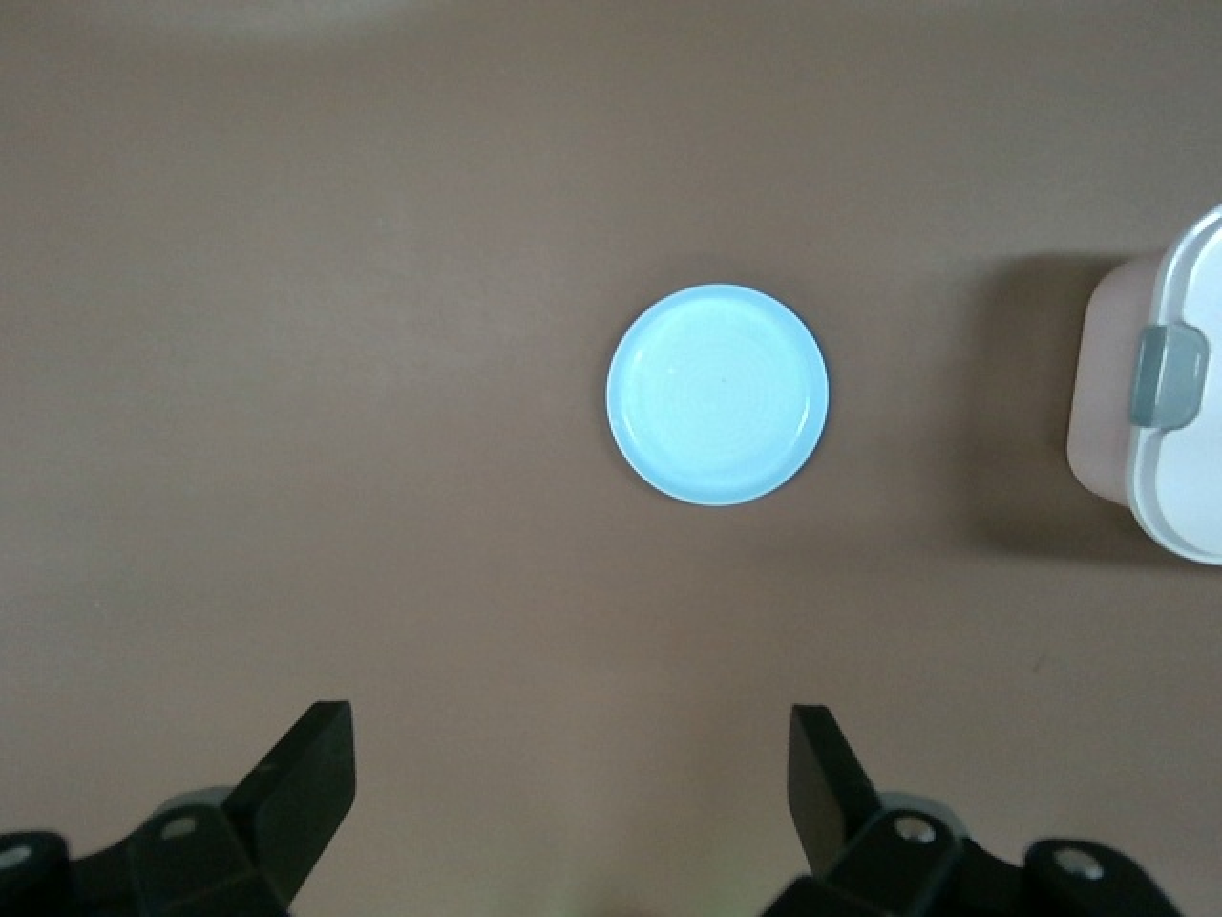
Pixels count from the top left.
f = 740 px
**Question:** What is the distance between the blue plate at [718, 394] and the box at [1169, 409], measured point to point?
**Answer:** 31.5 cm

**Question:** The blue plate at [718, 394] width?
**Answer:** 18.8 cm

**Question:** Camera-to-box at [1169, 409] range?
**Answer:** 46.6 cm

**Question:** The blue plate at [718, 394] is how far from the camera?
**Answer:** 63.5 cm

